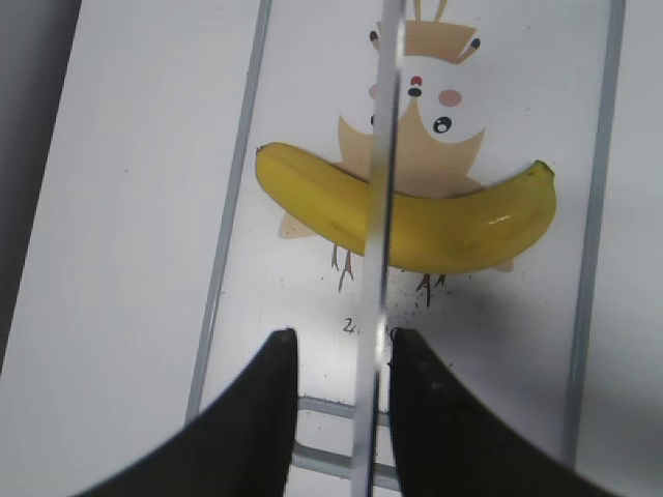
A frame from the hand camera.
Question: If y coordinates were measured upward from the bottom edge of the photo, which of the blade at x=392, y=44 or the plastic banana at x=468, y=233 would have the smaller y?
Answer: The plastic banana.

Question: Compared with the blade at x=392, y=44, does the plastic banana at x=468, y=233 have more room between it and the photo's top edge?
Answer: Yes.

